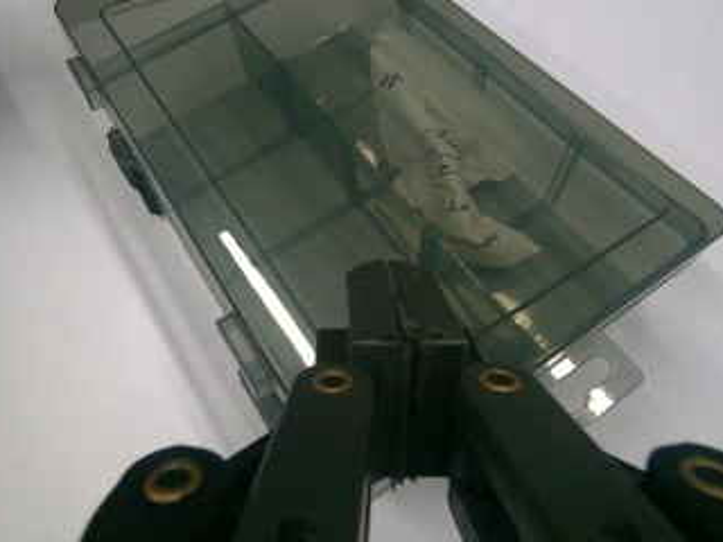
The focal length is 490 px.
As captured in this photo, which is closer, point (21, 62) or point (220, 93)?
point (220, 93)

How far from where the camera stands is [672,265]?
138 millimetres

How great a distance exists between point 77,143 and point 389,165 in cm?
15.3

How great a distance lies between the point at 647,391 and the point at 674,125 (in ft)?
0.398

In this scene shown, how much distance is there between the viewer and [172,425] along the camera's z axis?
171 mm

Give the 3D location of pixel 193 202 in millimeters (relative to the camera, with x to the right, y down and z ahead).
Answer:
(-54, -22, 154)

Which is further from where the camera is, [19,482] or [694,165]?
[694,165]

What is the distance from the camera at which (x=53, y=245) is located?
0.208m

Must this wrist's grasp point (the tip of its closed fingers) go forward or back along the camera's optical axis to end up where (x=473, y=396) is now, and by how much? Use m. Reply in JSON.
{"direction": "back", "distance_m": 0.044}

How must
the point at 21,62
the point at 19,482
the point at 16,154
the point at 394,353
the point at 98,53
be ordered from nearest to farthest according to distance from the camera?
1. the point at 394,353
2. the point at 19,482
3. the point at 98,53
4. the point at 16,154
5. the point at 21,62

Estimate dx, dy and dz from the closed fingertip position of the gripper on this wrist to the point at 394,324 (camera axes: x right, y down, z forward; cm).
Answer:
(0.1, 0.2, -3.0)

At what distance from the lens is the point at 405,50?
0.634 feet

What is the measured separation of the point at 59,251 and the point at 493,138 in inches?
7.47

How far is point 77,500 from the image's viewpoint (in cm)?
16.1

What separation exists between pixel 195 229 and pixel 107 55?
0.329ft

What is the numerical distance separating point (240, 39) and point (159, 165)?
9.2 cm

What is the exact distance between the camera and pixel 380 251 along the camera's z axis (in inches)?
7.71

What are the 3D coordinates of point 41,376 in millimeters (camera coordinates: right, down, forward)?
(-122, 40, 182)

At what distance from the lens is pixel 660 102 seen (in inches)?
8.77

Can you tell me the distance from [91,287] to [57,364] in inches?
1.29

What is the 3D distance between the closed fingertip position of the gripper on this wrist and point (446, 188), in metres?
0.075

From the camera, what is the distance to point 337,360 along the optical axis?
0.084m

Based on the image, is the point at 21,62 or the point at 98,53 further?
the point at 21,62

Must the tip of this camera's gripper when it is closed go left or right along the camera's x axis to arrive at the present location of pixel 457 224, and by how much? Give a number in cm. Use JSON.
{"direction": "right", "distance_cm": 2.9}

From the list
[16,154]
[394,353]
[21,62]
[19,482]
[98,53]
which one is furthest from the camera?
[21,62]

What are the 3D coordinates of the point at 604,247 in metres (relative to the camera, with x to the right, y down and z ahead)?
(0.090, -0.009, 0.185)

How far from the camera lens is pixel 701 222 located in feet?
0.469
